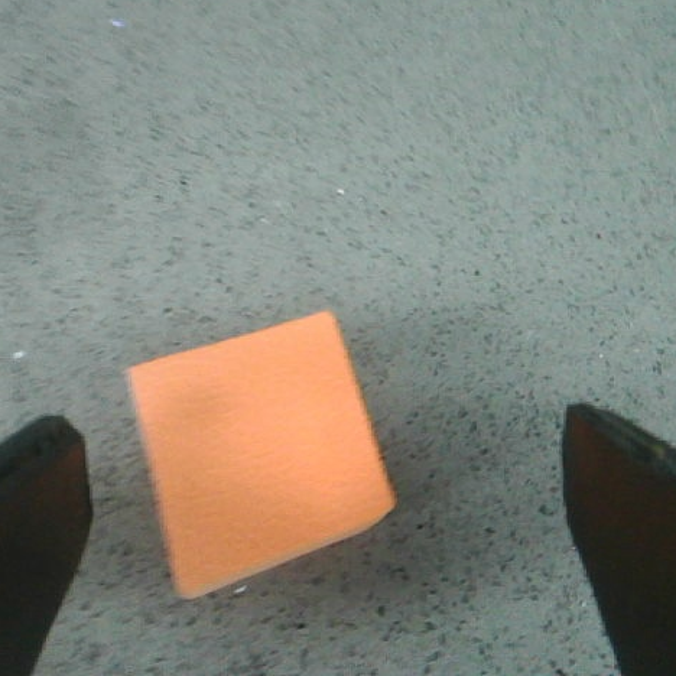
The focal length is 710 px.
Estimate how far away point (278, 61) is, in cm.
30.5
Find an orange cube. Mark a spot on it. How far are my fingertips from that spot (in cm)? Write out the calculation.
Where the fingertips would meet: at (319, 502), depth: about 11.6 cm
Orange cube: at (267, 470), depth: about 17.2 cm
Ahead = object depth - fingertip depth = 17.2 - 11.6 = 5.6 cm
Right of the fingertips: about -1.3 cm
Down from the fingertips: about 0.8 cm
Distance = sqrt(ahead^2 + right^2 + down^2) = sqrt(5.6^2 + (-1.3)^2 + 0.8^2) = 5.8 cm
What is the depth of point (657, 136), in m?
0.315
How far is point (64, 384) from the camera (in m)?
0.238
